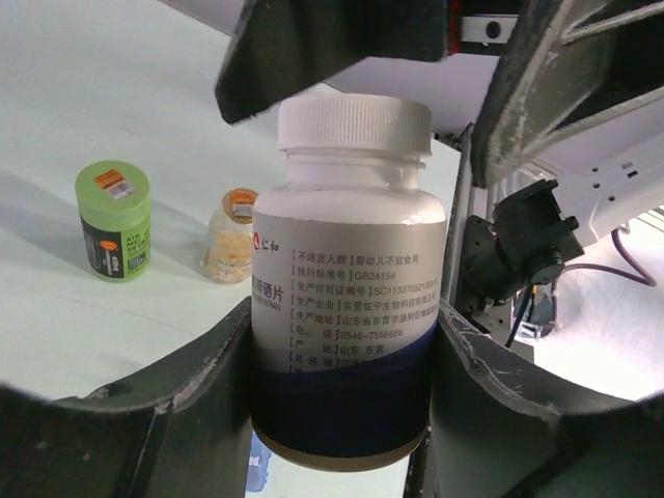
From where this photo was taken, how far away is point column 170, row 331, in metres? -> Approx. 0.394 m
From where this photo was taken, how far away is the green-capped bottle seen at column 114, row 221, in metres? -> Approx. 0.330 m
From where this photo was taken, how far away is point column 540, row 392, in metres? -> Approx. 0.071 m
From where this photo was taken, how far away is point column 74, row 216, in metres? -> Approx. 0.423 m
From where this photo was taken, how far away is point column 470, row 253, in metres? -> Approx. 0.549 m
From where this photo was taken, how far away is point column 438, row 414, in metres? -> Approx. 0.118 m
